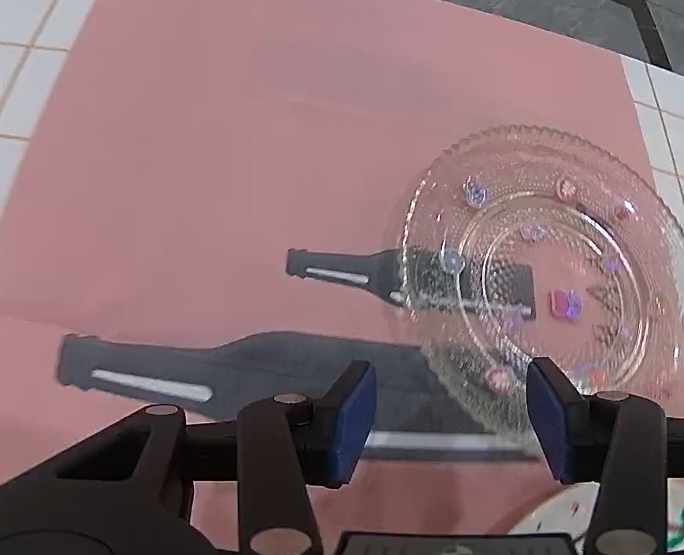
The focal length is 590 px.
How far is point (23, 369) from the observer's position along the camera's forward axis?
183 mm

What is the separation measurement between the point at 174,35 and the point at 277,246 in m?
0.117

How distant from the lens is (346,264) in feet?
0.738

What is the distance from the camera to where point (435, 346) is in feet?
0.719

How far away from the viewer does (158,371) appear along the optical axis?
0.639 ft

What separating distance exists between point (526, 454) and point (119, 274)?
0.164 meters

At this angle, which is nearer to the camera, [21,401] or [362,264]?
[21,401]

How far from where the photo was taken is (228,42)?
0.256 meters

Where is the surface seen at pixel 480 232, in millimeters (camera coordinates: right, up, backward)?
(58, 19, -244)

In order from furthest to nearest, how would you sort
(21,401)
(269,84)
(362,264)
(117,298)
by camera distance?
(269,84) → (362,264) → (117,298) → (21,401)

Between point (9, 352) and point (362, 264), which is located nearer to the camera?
point (9, 352)

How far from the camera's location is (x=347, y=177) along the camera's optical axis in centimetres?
24.0

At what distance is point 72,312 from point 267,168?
0.096m

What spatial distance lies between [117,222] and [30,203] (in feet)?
0.126

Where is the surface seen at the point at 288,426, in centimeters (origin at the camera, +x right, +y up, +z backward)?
(-1.0, -2.5, -9.7)

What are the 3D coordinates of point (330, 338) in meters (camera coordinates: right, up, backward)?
(-0.004, -0.022, -0.212)

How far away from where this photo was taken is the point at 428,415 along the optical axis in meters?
0.208

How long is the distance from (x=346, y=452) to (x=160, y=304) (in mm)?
121

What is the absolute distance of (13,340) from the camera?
0.186 metres

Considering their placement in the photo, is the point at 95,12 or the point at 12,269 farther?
the point at 95,12

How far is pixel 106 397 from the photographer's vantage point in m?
0.187

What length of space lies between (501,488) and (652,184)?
0.609ft

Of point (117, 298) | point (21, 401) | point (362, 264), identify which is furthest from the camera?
point (362, 264)
